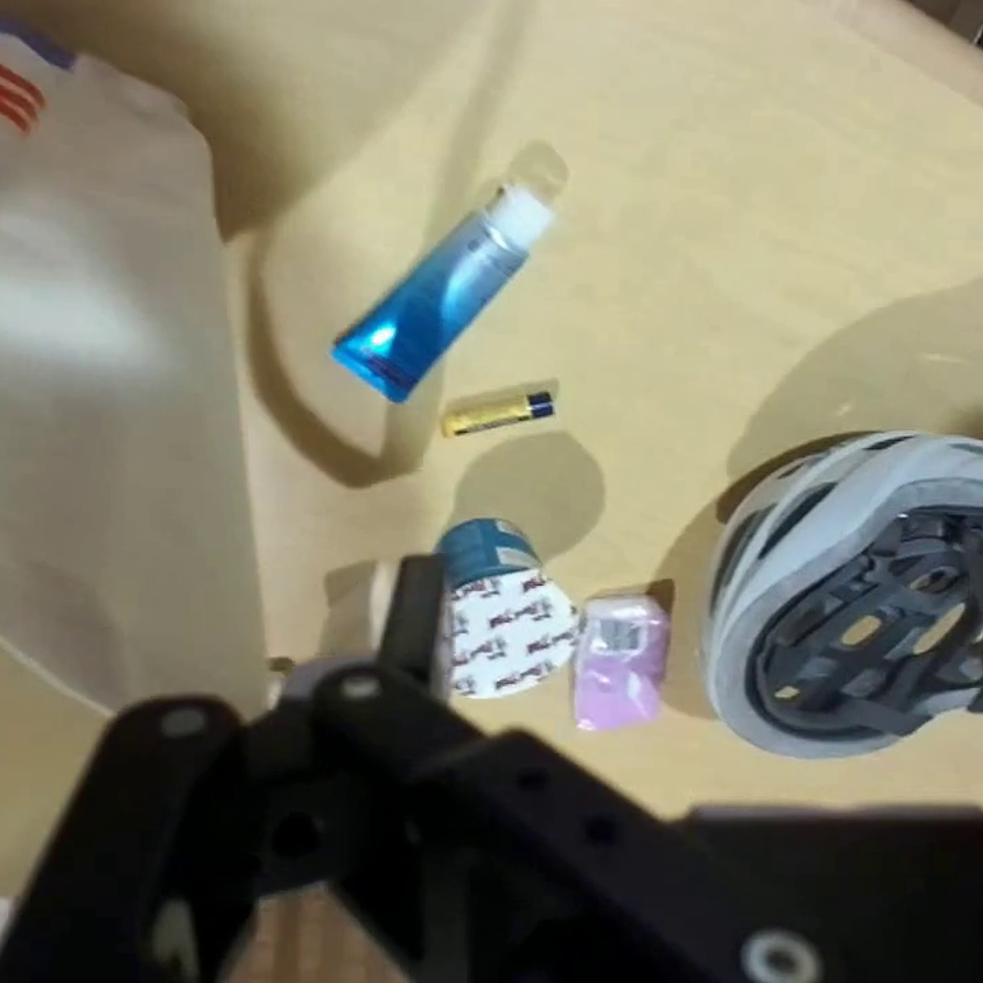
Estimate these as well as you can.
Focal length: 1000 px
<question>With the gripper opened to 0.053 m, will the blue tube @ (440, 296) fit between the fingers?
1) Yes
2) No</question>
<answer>1) Yes</answer>
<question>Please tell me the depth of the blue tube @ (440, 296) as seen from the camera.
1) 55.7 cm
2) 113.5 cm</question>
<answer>1) 55.7 cm</answer>
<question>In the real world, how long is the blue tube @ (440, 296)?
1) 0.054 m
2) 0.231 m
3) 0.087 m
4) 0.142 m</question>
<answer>4) 0.142 m</answer>
